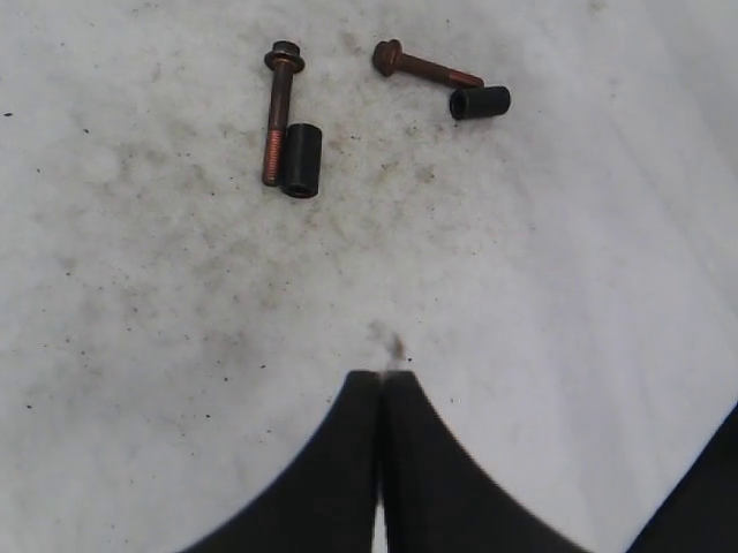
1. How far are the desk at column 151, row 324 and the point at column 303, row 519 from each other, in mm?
196 mm
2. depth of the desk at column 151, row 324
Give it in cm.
24.3 cm
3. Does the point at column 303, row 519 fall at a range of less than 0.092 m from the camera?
yes
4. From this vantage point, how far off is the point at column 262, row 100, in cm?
29.1 cm
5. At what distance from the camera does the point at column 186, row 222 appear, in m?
0.260 m
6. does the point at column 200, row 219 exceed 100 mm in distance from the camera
yes
